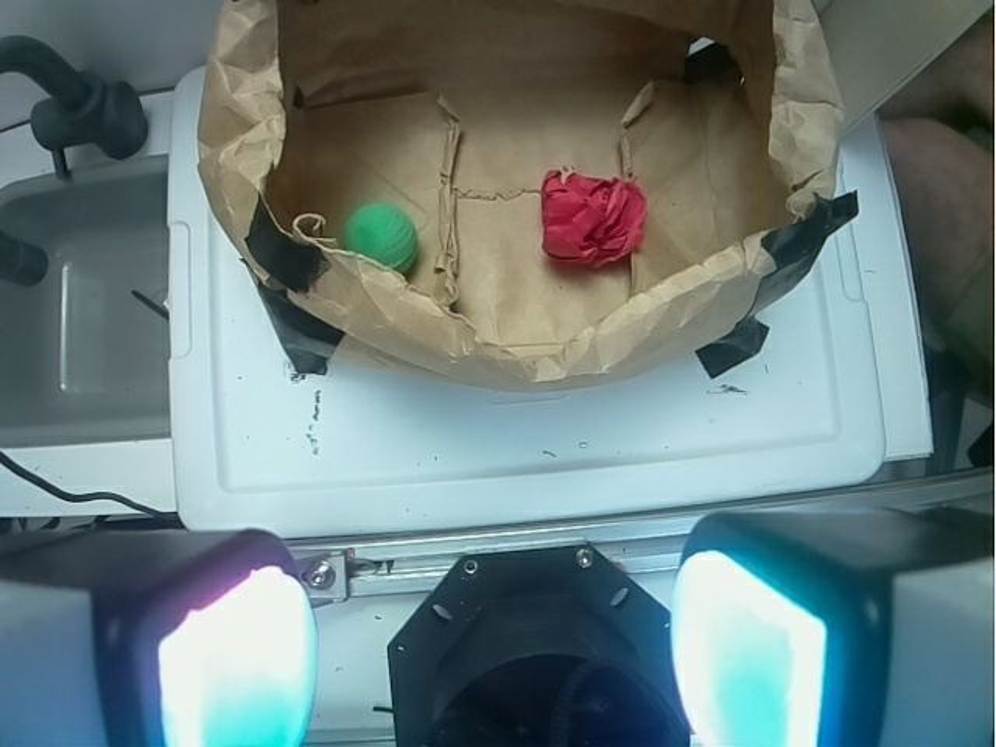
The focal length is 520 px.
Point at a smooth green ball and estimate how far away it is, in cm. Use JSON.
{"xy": [382, 234], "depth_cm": 28.2}
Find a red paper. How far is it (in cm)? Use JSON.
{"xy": [592, 218], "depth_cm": 26.5}
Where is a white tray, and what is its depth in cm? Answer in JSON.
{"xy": [514, 452], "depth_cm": 28.7}
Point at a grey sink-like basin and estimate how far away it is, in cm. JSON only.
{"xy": [78, 312], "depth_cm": 31.3}
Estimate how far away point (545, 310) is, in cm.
29.6
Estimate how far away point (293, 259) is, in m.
0.17
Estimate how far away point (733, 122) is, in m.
0.28
